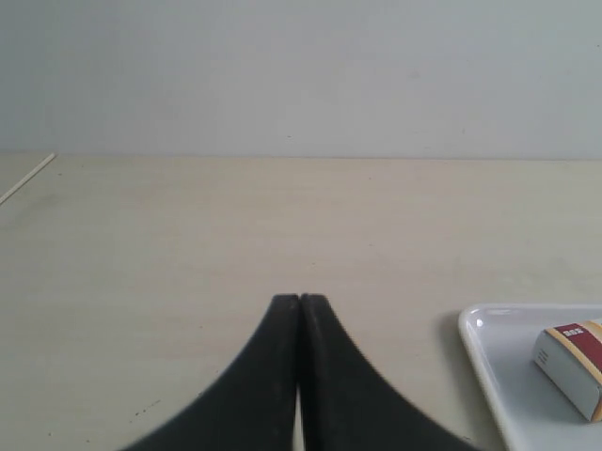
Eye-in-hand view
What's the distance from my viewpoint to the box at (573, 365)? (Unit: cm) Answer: 32.5 centimetres
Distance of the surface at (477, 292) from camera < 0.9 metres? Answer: Yep
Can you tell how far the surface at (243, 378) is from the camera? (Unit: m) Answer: 0.078 metres
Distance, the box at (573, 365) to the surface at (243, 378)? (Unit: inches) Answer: 12.9 inches
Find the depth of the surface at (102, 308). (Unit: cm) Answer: 41.9 centimetres
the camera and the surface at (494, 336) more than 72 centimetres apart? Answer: Nope
